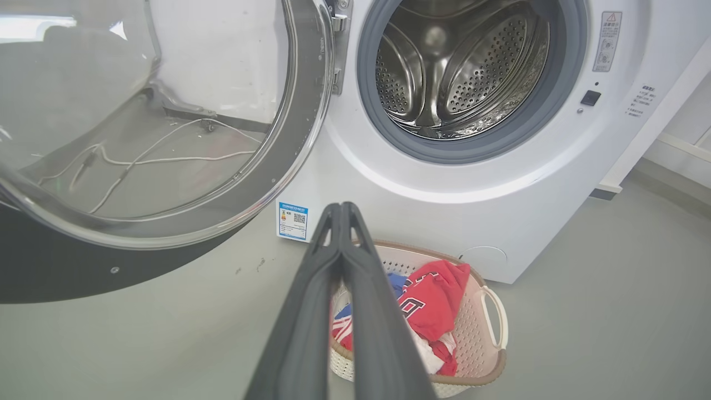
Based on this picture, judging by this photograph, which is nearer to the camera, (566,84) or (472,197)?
(566,84)

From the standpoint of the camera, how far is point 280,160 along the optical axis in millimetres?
335

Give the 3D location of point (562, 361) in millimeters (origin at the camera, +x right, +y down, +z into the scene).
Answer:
(452, 362, 558)

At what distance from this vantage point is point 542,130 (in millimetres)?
456

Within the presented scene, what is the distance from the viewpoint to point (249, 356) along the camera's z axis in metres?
0.49

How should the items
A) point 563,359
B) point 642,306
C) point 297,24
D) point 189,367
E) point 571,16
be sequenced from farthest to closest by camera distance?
point 642,306 → point 563,359 → point 189,367 → point 571,16 → point 297,24

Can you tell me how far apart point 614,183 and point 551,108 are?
1.02 m

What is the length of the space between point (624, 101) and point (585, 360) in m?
0.54

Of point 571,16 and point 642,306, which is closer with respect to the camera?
point 571,16

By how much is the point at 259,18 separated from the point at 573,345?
2.790 ft

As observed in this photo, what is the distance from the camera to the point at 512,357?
1.803 ft

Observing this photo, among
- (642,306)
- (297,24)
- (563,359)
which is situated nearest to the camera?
(297,24)

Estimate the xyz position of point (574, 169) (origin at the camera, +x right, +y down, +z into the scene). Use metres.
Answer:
(0.389, -0.041, 0.464)

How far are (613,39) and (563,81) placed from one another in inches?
3.10

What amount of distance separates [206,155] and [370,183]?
315 millimetres

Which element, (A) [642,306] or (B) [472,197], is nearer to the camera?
(B) [472,197]

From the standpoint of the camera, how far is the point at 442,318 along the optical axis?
463 millimetres

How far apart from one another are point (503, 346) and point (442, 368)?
0.383 ft

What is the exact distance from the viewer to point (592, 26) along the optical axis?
0.36 metres

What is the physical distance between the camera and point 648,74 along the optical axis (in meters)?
0.36

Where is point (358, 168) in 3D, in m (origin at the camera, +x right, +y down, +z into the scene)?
(0.012, -0.047, 0.530)

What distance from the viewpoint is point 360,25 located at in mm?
406

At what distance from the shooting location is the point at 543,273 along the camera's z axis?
752 mm
